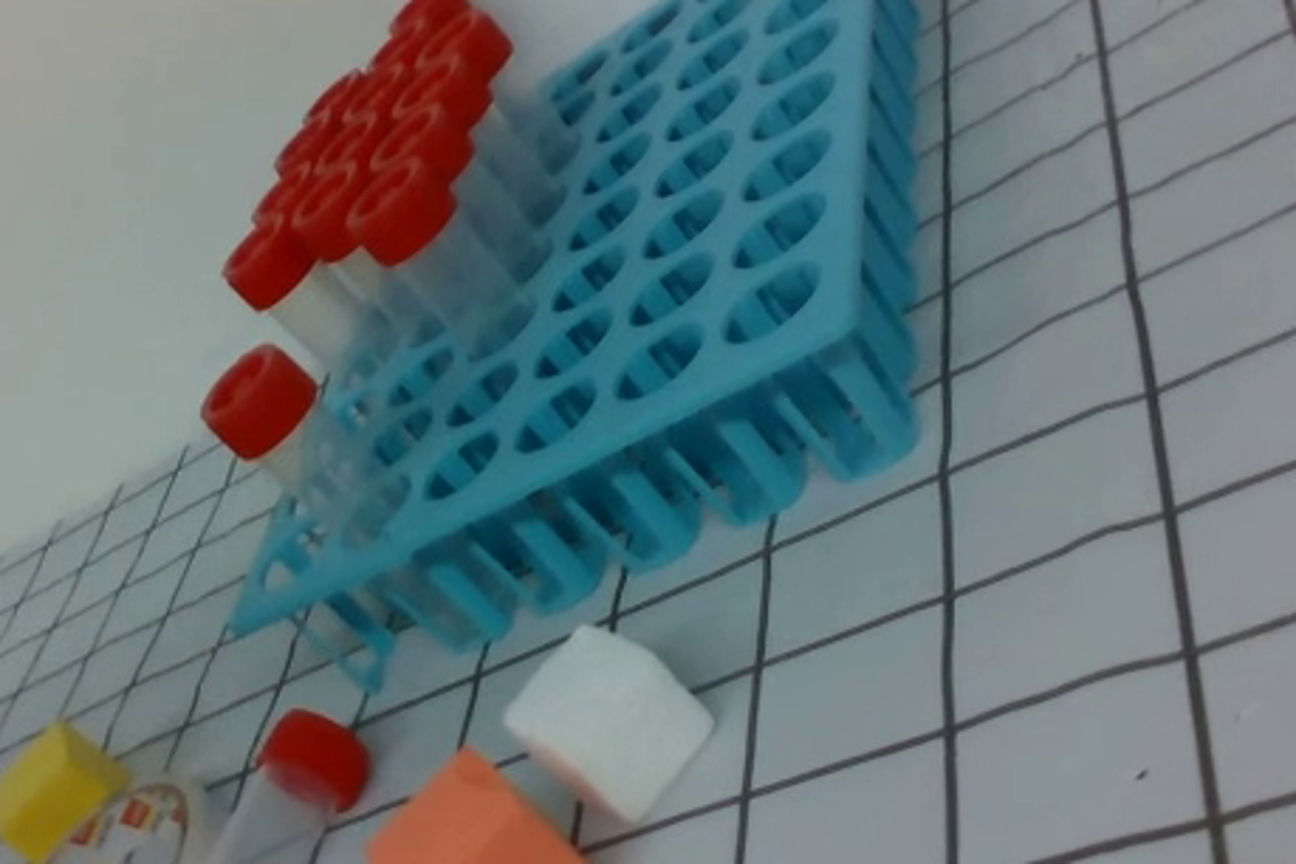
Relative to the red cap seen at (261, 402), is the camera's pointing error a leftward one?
No
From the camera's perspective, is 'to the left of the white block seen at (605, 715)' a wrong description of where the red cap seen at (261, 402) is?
No
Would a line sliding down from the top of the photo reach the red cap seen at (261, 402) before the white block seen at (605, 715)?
Yes
